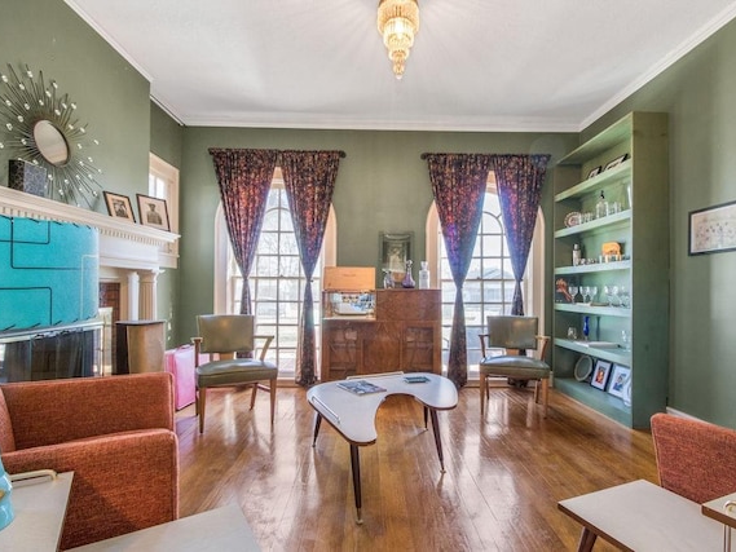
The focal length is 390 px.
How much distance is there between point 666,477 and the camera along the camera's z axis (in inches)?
56.2

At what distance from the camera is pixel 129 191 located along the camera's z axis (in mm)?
3407

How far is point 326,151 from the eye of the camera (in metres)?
4.50

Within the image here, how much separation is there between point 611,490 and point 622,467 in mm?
1459

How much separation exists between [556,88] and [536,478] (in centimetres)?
353

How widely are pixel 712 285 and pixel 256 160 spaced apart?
4.42 m

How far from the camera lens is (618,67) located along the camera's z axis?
11.2 feet

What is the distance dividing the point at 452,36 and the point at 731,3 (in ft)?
6.16

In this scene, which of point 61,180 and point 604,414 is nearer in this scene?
point 61,180

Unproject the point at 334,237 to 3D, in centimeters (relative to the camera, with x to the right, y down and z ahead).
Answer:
(-39, -46, 460)

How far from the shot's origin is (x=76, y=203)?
274 cm

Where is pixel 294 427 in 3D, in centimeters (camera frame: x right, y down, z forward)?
(-60, 124, 317)

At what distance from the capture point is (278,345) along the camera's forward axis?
15.5ft

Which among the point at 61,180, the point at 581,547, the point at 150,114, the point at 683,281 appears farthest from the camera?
the point at 150,114

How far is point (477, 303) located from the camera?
15.4 ft

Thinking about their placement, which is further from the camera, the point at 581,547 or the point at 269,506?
the point at 269,506

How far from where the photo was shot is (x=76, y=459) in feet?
3.90

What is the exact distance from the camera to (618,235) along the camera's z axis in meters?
3.76

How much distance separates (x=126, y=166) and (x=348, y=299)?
2440mm

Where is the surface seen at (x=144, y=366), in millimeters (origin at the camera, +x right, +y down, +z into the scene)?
(-1605, 651, 2813)

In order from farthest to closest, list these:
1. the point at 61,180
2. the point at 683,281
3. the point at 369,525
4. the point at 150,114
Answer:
the point at 150,114 > the point at 683,281 > the point at 61,180 > the point at 369,525

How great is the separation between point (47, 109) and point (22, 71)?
23cm

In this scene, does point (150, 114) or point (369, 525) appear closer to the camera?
point (369, 525)
